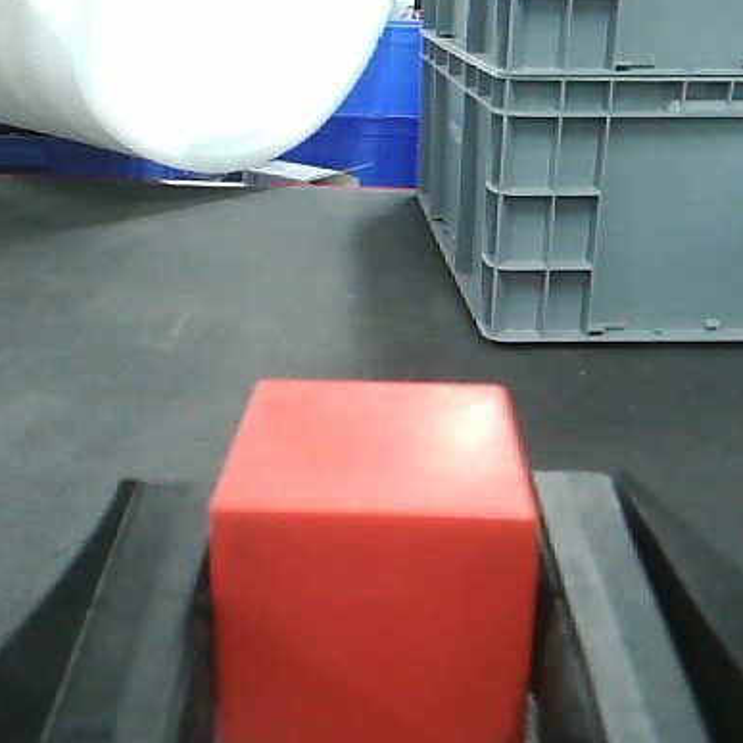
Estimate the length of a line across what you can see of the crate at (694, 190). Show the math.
True size ≈ 21.8 cm
Edge pixels: (685, 339), (702, 78)
Size in pixels = √((702 - 685)² + (339 - 78)²) = 262 px
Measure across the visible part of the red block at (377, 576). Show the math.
True size ≈ 3.2 cm
Edge pixels: (212, 576), (536, 576)
Size in pixels = 536 - 212 = 324 px
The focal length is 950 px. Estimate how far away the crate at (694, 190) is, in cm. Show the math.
Depth = focal length · true size / size in pixels = 950 · 21.8 / 262 = 79.0 cm
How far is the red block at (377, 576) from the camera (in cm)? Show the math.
Depth = focal length · true size / size in pixels = 950 · 3.2 / 324 = 9.4 cm
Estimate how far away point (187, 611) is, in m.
0.084
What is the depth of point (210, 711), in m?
0.093
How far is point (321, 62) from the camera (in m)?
1.381
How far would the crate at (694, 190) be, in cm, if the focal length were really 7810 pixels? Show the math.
Depth = focal length · true size / size in pixels = 7810 · 21.8 / 262 = 649.8 cm
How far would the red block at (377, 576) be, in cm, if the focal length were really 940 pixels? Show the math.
Depth = focal length · true size / size in pixels = 940 · 3.2 / 324 = 9.3 cm
